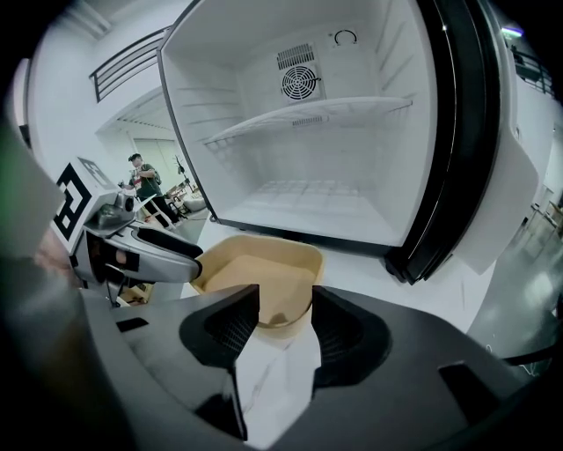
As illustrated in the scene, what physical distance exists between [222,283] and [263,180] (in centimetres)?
33.7

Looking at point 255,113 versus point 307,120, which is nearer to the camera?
point 307,120

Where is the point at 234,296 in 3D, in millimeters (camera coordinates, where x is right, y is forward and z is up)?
(-34, 84, -53)

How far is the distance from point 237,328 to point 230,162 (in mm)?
340

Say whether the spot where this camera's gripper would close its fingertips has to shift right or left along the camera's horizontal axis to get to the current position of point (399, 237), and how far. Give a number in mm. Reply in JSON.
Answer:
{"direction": "right", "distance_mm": 161}

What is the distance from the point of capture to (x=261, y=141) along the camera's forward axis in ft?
1.169

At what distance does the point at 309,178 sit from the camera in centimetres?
35.4

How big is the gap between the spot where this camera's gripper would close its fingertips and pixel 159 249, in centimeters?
11.6

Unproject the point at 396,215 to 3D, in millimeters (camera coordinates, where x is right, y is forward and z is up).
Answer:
(160, 155, 9)

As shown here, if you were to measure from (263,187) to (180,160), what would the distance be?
4.904m

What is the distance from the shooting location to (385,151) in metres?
0.198

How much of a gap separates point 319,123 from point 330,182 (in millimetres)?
147

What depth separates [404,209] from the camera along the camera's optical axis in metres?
0.135

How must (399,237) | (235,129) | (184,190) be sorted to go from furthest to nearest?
1. (184,190)
2. (235,129)
3. (399,237)

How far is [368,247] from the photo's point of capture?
0.174 metres

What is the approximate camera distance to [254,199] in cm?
32.8

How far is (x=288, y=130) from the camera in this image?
30.8 cm

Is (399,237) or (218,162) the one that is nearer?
(399,237)

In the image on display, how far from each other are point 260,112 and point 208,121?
0.144 m

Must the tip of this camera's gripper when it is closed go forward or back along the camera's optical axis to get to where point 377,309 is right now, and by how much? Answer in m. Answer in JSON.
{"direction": "back", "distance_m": 0.049}

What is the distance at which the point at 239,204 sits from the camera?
0.326 metres

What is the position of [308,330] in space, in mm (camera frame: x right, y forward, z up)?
(31, 136, -134)

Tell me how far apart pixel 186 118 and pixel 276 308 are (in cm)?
36.2

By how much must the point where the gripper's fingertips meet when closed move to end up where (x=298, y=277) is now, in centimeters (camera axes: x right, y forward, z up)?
(2.7, 5.5, -1.7)

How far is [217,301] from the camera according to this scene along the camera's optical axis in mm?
72

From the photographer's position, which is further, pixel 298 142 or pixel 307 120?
pixel 298 142

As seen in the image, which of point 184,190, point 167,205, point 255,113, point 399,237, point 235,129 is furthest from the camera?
point 184,190
